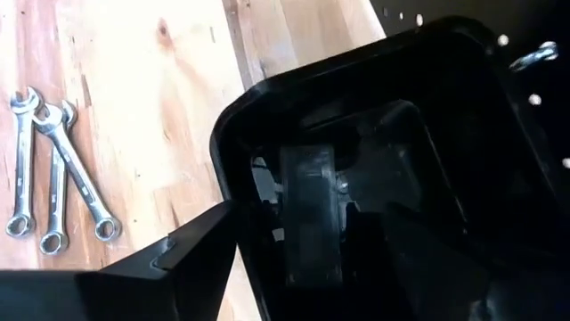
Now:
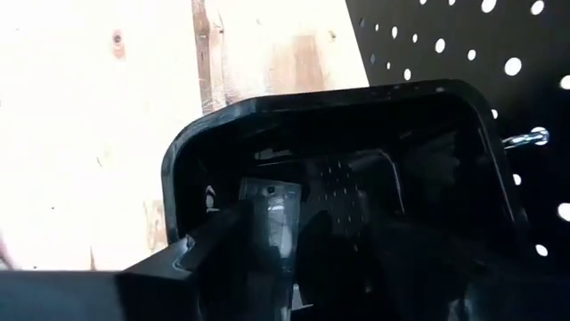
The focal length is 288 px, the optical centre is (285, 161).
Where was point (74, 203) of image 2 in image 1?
[153, 171]
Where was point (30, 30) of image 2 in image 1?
[99, 39]
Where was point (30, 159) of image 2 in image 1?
[117, 140]
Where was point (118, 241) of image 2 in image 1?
[191, 196]
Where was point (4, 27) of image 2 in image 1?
[81, 40]
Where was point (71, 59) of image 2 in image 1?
[131, 55]
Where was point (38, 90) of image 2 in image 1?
[112, 85]
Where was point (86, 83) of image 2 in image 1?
[146, 73]
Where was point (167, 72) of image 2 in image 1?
[208, 51]
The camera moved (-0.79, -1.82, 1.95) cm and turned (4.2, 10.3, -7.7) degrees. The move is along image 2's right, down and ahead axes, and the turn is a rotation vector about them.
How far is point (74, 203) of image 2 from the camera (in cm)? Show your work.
Same point in image 1: (153, 171)
Lens distortion: small
Corrected for the turn = (153, 171) rotated by (-4.2, -10.3, 7.7) degrees = (82, 171)
Shift in y = 171 - 203 = -32 px
Pixels from centre = 171 - 161 = 10 px
Depth = (focal length * move down - pixels from centre * move ahead) / shift = (288 * (-1.82) - 10 * 1.95) / (-32) = (-524.16 - 19.5) / (-32) = -543.66 / (-32) = 17.0 cm
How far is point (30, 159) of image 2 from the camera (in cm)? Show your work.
Same point in image 1: (117, 140)
Lens distortion: small
Corrected for the turn = (117, 140) rotated by (-4.2, -10.3, 7.7) degrees = (44, 131)
Shift in y = 131 - 159 = -28 px
Pixels from centre = 131 - 161 = -30 px
Depth = (focal length * move down - pixels from centre * move ahead) / shift = (288 * (-1.82) - (-30) * 1.95) / (-28) = (-524.16 - (-58.5)) / (-28) = -465.66 / (-28) = 16.6 cm
